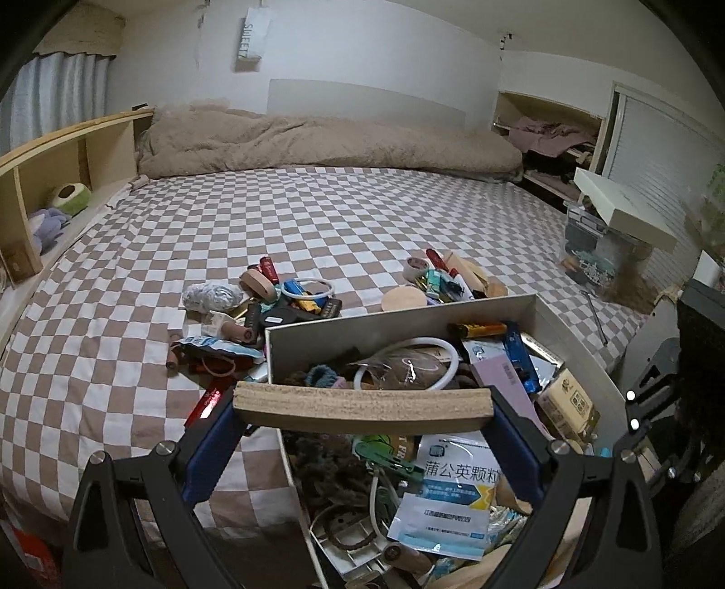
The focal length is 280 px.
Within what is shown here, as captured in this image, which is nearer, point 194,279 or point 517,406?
point 517,406

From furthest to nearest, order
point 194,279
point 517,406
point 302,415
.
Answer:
1. point 194,279
2. point 517,406
3. point 302,415

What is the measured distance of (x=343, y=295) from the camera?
0.430m

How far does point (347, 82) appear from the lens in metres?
1.055

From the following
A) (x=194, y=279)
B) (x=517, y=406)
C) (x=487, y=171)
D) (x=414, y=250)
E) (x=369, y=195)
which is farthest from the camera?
(x=487, y=171)

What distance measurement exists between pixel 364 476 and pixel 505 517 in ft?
0.362

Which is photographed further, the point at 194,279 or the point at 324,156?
the point at 324,156

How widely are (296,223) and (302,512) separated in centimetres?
60.3

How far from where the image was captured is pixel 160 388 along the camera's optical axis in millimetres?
240

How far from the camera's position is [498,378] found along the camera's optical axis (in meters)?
0.214

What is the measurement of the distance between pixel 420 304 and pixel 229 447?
0.336 meters

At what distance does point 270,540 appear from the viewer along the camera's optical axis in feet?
0.562

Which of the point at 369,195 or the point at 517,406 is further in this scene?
the point at 369,195

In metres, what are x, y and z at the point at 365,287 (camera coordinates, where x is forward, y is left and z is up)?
(0.455, -0.010, 0.039)

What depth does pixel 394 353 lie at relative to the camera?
231 mm

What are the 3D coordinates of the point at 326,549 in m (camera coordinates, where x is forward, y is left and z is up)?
(0.133, 0.022, -0.159)

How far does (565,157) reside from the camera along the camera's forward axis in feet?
3.555

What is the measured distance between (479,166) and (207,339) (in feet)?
4.686

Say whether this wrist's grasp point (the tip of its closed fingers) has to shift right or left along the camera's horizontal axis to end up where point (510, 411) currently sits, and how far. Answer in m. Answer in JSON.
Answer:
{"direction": "right", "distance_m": 0.055}

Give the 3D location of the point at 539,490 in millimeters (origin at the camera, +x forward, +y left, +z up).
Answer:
(54, -51, -51)

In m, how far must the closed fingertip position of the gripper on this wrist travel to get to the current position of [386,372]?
0.075

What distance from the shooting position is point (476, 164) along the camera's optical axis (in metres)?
1.182

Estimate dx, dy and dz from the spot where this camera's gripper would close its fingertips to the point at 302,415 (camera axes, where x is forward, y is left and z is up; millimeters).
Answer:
(-41, 19, -1)

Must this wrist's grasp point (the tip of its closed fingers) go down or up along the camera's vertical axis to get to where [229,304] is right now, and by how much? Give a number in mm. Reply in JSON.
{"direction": "up", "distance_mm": 43}

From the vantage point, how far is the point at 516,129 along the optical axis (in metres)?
1.245

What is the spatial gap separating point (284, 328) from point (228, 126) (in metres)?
1.100

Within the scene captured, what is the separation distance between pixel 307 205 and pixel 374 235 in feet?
0.753
